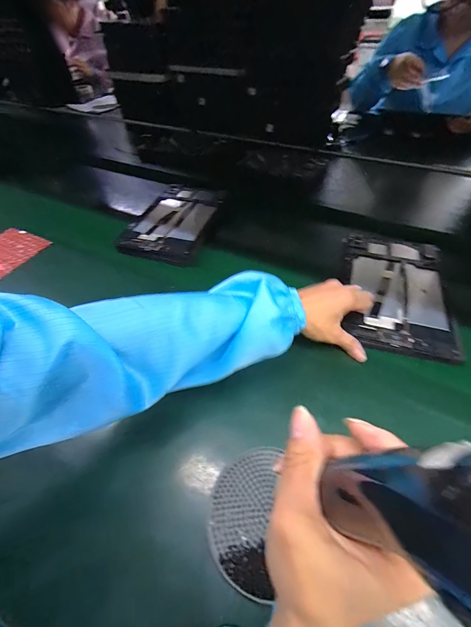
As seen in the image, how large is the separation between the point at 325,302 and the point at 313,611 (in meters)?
0.279

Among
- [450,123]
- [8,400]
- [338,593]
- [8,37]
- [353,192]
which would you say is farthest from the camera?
[8,37]

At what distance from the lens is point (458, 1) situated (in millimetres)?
798

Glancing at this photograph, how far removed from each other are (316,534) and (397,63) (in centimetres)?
118.3

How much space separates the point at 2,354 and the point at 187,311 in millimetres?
146

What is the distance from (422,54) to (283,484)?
1356mm

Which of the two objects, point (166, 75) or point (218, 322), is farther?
point (166, 75)

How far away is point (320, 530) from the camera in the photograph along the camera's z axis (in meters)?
0.144

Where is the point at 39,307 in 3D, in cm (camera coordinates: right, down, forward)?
(-15.4, -0.6, 22.9)

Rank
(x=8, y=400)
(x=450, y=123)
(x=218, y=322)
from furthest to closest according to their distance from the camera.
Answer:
(x=450, y=123) → (x=218, y=322) → (x=8, y=400)

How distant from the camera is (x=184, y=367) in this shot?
292 mm

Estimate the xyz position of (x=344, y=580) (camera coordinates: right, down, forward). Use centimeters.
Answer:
(5.0, 12.1, 13.7)

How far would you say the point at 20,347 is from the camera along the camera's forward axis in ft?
0.709

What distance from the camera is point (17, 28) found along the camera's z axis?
1.255 meters

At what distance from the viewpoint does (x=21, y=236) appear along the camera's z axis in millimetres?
587

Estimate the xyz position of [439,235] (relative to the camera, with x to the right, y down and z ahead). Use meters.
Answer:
(0.401, -0.156, 0.572)

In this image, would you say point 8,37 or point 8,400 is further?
point 8,37

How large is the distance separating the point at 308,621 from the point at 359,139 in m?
1.065

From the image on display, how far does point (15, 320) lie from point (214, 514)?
0.812 feet

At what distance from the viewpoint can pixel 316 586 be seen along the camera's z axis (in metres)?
0.140

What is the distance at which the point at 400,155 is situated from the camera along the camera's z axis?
0.892 metres

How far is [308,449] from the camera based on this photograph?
0.159 m

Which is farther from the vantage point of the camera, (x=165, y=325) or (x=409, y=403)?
(x=409, y=403)
